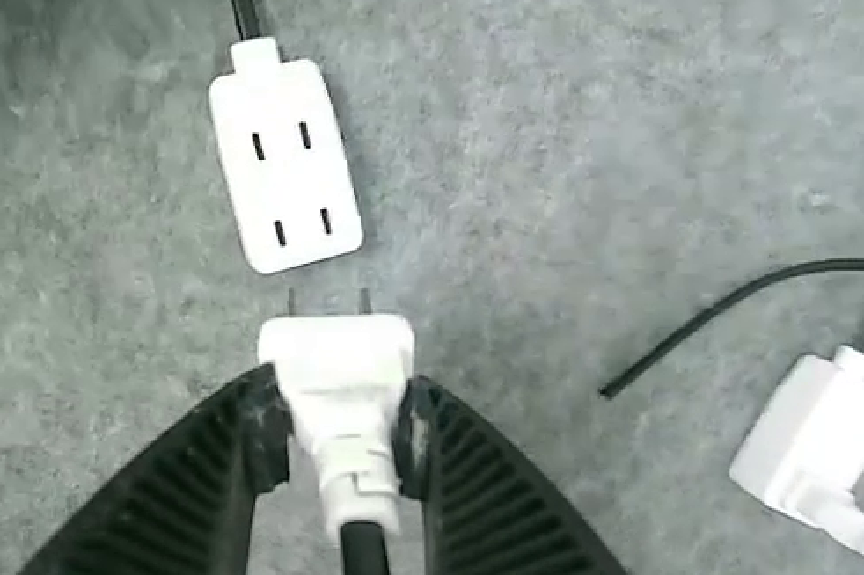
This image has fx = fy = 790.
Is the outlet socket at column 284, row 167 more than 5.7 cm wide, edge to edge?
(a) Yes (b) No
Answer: b
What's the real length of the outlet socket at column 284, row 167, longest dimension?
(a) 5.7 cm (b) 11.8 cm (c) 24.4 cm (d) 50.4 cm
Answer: a
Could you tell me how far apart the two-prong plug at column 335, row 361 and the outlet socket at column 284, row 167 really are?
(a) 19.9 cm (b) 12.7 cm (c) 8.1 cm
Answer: c
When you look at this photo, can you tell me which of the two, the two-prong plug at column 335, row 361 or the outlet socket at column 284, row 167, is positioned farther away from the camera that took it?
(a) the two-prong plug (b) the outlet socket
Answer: b
